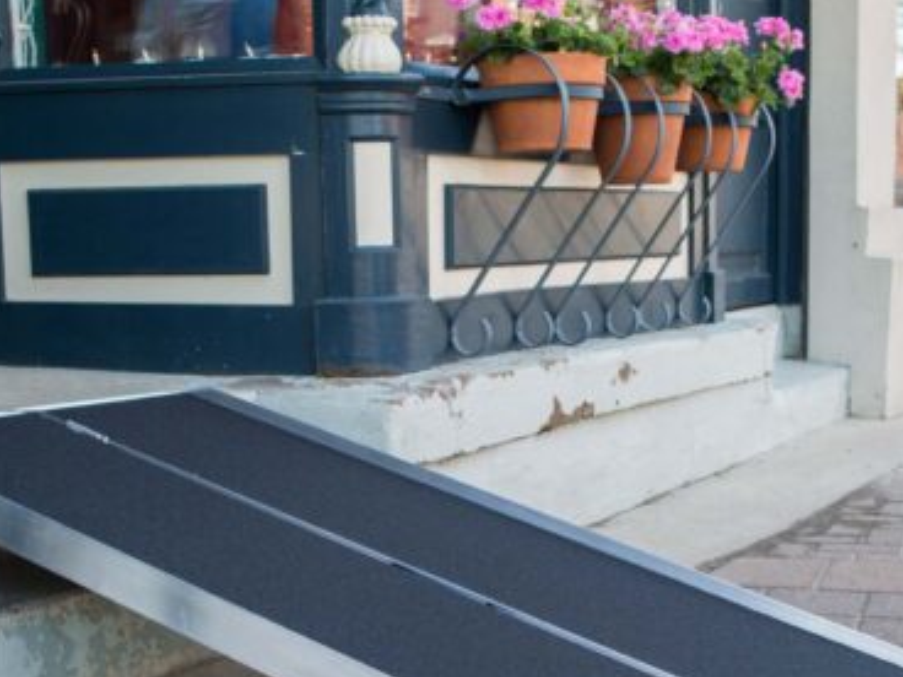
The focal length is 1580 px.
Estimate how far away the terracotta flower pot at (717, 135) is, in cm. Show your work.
Edges: (708, 97), (708, 176)
Real size ≈ 28.0 cm
Size in pixels = 176 - 97 = 79 px
Depth = focal length · real size / size in pixels = 1580 · 28.0 / 79 = 560.0 cm
